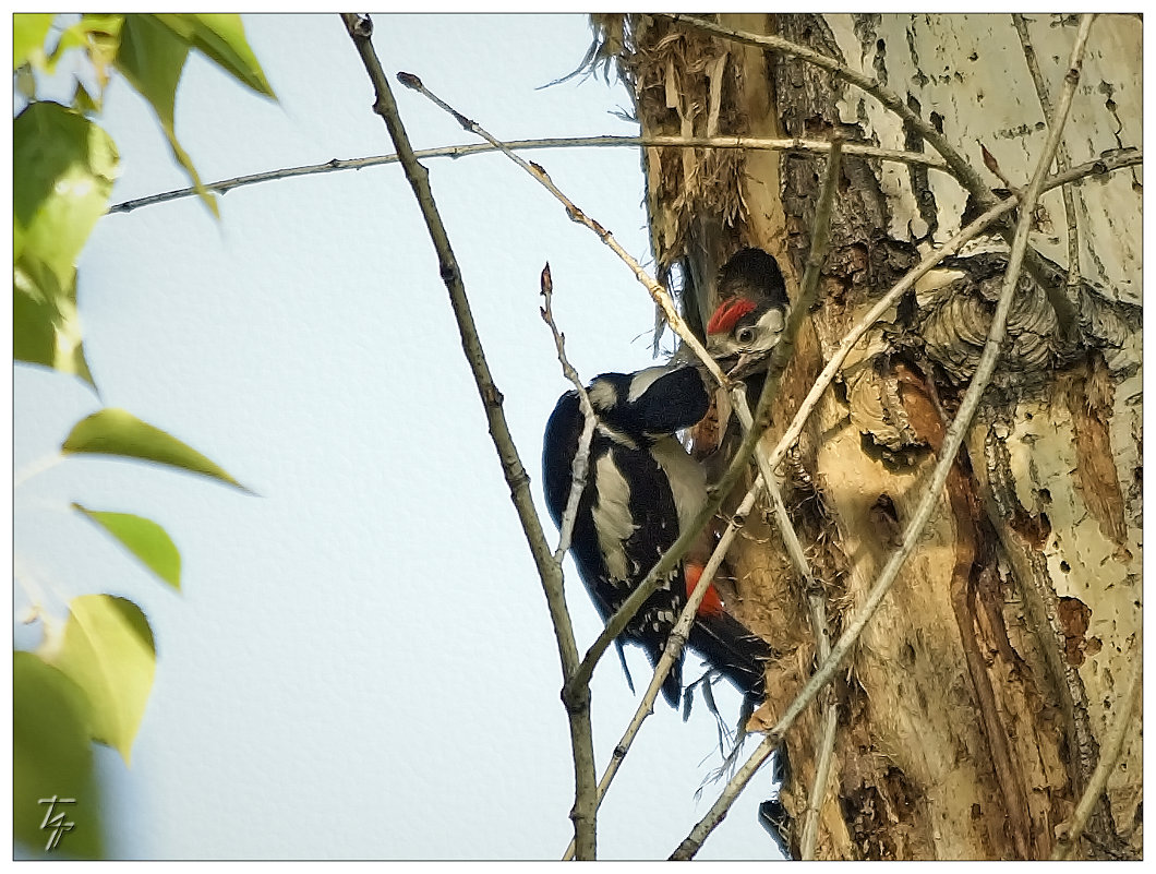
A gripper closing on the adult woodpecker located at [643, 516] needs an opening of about 65 millimeters.
